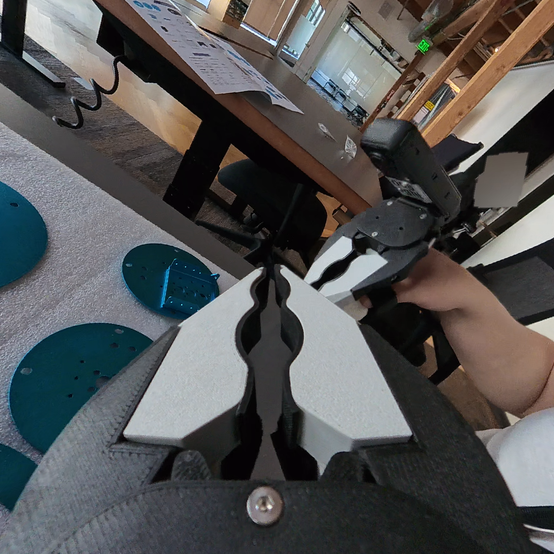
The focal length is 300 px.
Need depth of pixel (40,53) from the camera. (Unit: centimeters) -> ~184.8 centimetres
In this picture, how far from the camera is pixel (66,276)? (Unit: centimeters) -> ~19.6 centimetres
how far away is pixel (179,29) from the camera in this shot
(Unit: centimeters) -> ~55.6 centimetres
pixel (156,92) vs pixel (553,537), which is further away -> pixel (156,92)
